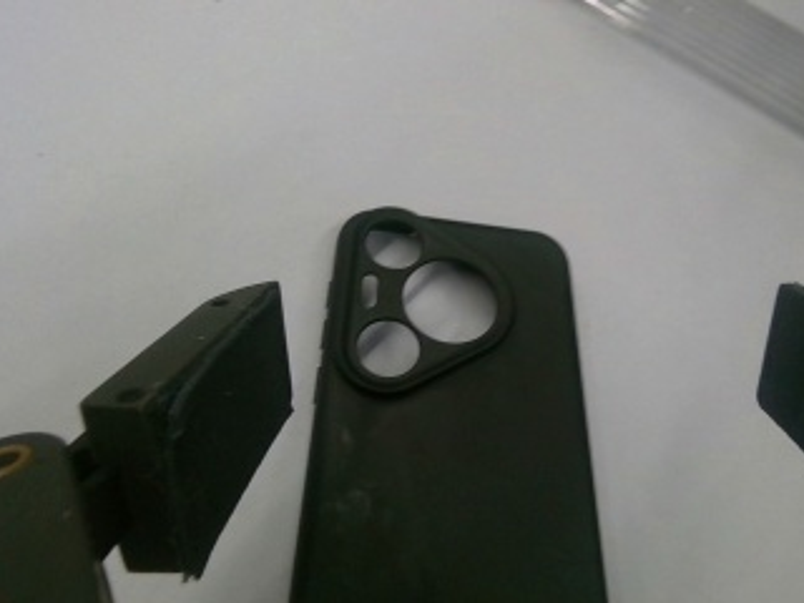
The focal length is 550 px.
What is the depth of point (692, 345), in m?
0.192
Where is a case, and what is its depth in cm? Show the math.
Position in the image: (450, 428)
Edges: (317, 405), (584, 405)
Span in pixels = 584 - 317 = 267 px
Actual span ~ 7.5 cm
Distance = focal length * actual span / span in pixels = 550 * 7.5 / 267 = 15.4 cm
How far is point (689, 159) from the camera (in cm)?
24.1
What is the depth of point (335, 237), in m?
0.182
